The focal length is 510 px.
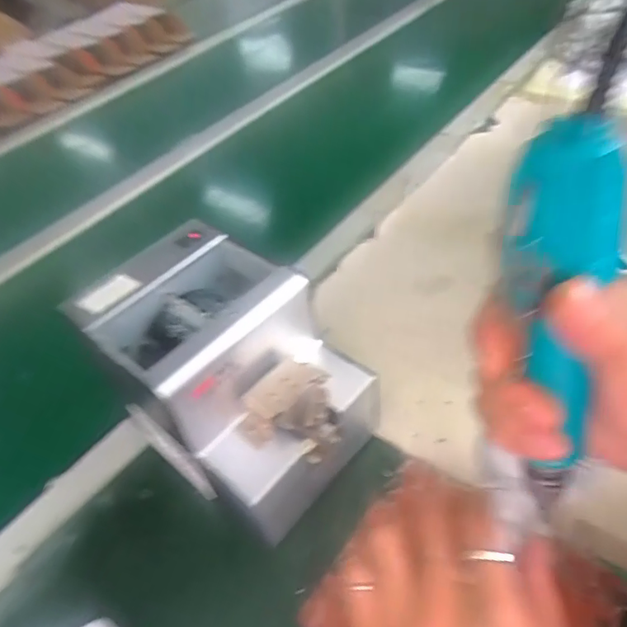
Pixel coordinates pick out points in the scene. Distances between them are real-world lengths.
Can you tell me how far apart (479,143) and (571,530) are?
0.51m

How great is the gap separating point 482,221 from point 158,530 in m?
0.45

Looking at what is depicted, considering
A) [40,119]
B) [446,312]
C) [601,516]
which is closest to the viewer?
[601,516]

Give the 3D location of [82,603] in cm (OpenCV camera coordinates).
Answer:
(-15.9, 20.0, 35.1)

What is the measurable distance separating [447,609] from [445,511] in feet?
0.17

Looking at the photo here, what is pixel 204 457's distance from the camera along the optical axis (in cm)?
32.7

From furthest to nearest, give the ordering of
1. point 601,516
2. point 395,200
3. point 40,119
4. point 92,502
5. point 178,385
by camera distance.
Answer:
point 40,119 > point 395,200 > point 92,502 > point 601,516 > point 178,385

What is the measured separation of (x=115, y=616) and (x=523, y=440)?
0.30 metres

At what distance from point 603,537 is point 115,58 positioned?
117.9 centimetres

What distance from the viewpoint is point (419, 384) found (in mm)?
441

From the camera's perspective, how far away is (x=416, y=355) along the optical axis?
18.22 inches

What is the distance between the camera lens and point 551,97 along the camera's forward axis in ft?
2.46

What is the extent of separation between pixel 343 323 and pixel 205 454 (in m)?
0.21

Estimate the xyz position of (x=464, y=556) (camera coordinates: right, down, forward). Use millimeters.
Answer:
(71, 115, 242)

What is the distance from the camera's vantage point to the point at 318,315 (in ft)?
1.65

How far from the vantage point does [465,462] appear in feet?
1.26

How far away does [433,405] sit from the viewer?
0.43 m

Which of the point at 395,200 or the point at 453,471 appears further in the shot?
the point at 395,200

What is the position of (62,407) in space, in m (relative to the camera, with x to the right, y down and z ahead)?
(-0.309, 0.116, 0.628)

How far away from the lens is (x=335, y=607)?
29.5 centimetres

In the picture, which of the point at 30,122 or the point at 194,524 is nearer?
the point at 194,524

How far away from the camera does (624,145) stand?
0.17 m

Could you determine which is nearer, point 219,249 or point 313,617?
point 313,617
